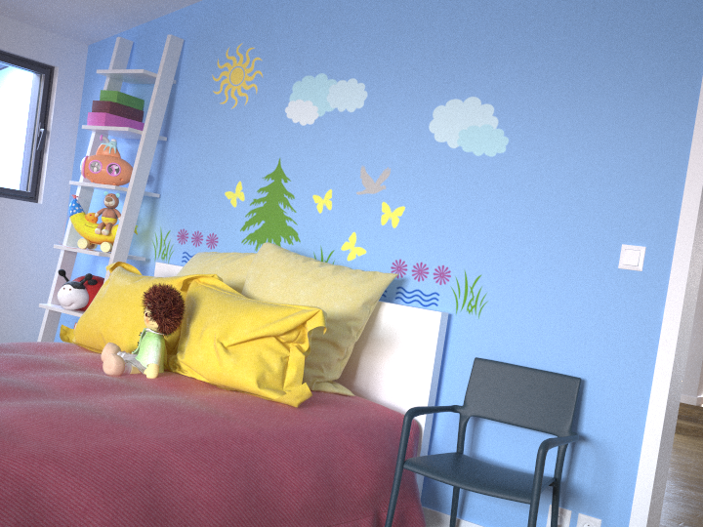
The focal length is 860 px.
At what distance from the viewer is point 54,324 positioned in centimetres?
416

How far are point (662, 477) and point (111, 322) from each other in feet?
6.58

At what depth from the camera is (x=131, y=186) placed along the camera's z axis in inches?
157

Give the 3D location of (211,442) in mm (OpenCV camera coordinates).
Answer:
(-373, 478, 2296)

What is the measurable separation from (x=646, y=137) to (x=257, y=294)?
1.47m

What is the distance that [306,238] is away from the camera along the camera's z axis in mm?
3613

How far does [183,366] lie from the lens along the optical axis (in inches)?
116

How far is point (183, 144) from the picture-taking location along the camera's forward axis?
410 cm

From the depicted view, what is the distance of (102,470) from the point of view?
6.50 ft

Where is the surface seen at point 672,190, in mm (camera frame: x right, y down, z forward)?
(1020, -231, 2730)

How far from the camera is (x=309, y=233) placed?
3.60 m

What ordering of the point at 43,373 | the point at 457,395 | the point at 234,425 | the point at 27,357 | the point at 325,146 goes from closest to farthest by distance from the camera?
the point at 234,425 → the point at 43,373 → the point at 27,357 → the point at 457,395 → the point at 325,146

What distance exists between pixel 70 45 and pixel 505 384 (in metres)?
2.92

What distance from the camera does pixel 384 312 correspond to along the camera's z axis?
10.7 ft

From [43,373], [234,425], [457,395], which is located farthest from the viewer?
[457,395]

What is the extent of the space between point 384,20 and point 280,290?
1163 millimetres

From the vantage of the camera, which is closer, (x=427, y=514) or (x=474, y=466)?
(x=474, y=466)

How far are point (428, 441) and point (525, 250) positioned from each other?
783mm

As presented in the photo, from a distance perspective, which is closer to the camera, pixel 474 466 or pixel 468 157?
pixel 474 466

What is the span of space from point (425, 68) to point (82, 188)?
184cm

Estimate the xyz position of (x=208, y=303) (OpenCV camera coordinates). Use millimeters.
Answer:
(-493, 138, 3006)

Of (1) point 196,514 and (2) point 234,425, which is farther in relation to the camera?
(2) point 234,425

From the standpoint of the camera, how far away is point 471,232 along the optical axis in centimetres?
315
